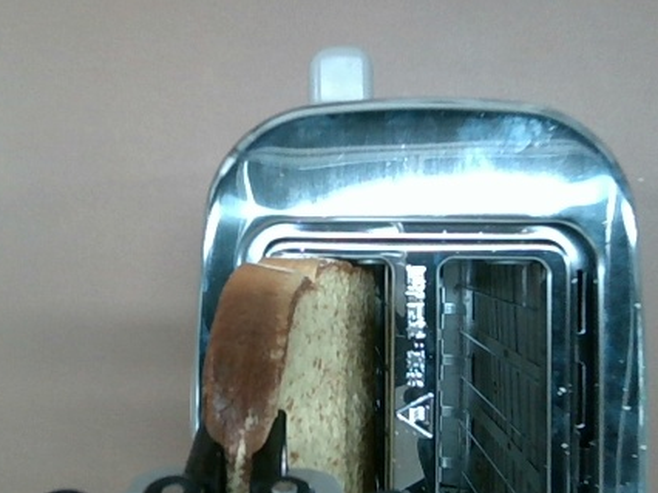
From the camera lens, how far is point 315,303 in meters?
0.18

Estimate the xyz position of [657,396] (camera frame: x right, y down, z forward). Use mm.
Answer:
(203, 93, 392)

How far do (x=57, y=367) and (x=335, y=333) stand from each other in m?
0.28

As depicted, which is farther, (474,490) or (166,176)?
(166,176)

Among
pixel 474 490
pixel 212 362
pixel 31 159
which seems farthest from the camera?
pixel 31 159

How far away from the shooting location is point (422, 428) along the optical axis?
0.680 ft

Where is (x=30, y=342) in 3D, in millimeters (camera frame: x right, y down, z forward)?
(-200, 64, 388)

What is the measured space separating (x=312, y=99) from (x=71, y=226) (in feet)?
0.70

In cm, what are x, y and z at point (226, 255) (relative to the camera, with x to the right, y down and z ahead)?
(-3.5, 0.3, 20.4)

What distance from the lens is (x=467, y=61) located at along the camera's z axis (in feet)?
1.27

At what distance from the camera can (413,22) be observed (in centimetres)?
38.5

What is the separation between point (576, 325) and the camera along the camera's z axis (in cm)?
20.6

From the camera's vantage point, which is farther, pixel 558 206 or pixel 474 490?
pixel 474 490

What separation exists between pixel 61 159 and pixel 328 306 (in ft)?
0.92

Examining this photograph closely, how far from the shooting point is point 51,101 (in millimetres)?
384

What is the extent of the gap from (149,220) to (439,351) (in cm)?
24.3

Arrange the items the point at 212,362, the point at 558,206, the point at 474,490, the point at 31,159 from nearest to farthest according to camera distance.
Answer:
the point at 212,362 < the point at 558,206 < the point at 474,490 < the point at 31,159

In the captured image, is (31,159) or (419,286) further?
(31,159)

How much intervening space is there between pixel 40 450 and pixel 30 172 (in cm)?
18.6

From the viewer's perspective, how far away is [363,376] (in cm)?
20.0

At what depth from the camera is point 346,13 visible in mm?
385

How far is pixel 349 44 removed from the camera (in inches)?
15.17
